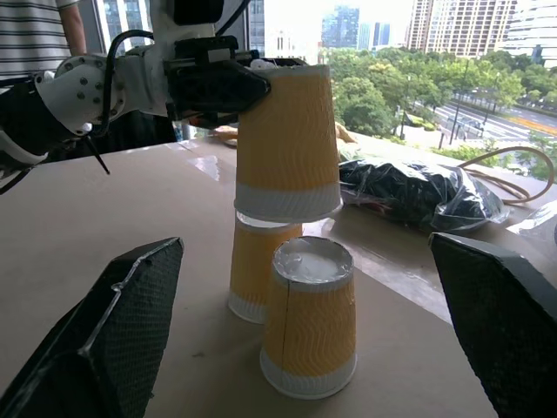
1. At what distance from the camera does the spot at (239, 319) appear? Answer in mm. No need to be exact. Digits only.
277
2. At what distance from the camera does the spot at (156, 65) appear? Answer in mm. No need to be exact. Digits only.
260
3. At what distance from the camera does the spot at (398, 175) appear? Answer in mm. No need to be exact. Digits only.
426
